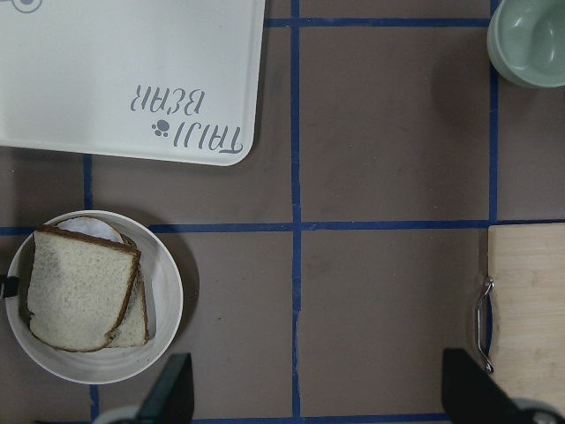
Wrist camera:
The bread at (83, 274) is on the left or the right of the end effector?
left
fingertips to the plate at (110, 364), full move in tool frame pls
8.5in left, then 6.1in down, then 12.0in forward
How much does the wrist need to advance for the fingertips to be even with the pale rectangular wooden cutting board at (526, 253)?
12.6in
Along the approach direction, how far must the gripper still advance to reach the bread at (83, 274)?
11.4in
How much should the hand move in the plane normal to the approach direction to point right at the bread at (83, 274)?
9.2in left, then 1.7in down
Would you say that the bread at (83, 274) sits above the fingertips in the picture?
yes
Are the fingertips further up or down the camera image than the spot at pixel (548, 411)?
up
